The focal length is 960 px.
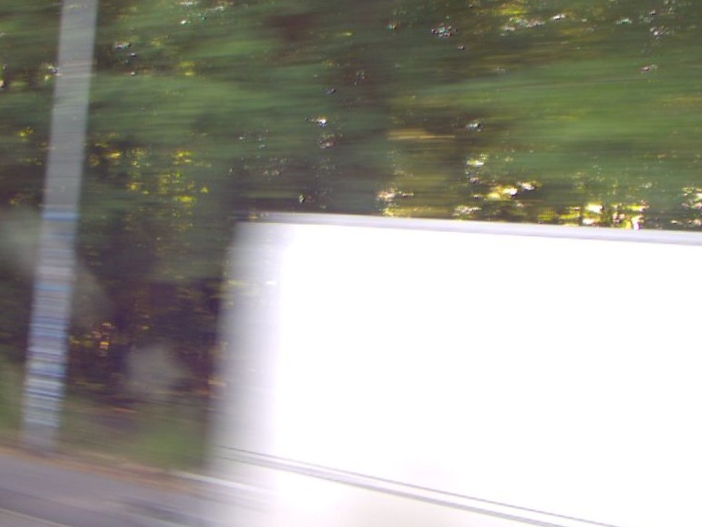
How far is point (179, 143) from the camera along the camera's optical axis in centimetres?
938

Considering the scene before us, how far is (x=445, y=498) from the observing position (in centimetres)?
478

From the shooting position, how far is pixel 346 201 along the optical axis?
1009 centimetres

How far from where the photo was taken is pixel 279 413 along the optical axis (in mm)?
5281

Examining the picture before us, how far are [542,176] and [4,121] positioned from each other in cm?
747

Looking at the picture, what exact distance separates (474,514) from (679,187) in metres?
2.85

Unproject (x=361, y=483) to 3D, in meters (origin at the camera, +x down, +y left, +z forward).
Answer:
(1.11, -0.05, 4.98)

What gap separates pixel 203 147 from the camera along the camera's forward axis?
9338 millimetres

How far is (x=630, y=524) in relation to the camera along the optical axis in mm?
4389

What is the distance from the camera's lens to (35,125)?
1188cm

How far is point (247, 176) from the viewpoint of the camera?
9.57 m

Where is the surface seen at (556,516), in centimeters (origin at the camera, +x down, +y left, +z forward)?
(114, -96, 451)

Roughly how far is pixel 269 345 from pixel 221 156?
3.46m

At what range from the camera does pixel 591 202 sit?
6559 millimetres

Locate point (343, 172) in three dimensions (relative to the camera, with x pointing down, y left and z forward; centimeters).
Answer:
(-88, 10, 1008)

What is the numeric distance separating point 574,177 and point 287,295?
237 centimetres
